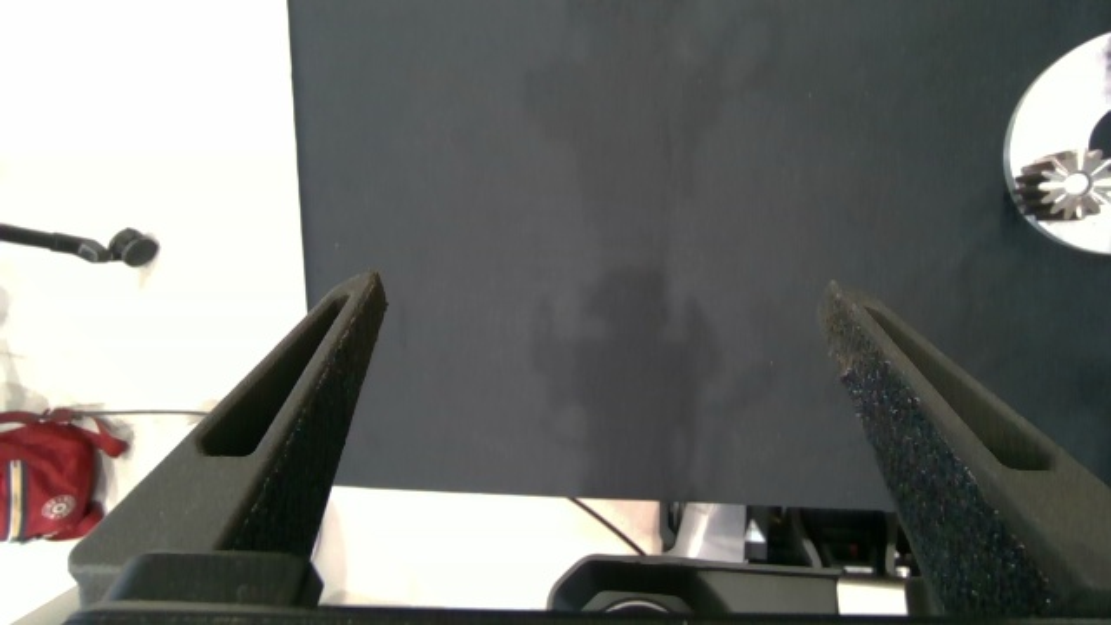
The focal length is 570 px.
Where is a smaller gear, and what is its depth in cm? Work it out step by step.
Position in the image: (1063, 190)
Edge pixels: (1063, 153), (1063, 219)
Size in pixels = 219 - 153 = 66 px
Actual size: about 4.2 cm
Distance = focal length * actual size / size in pixels = 570 * 4.2 / 66 = 36.3 cm
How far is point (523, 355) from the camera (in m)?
0.446
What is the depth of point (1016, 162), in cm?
37.9
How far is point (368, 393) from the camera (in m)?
0.463
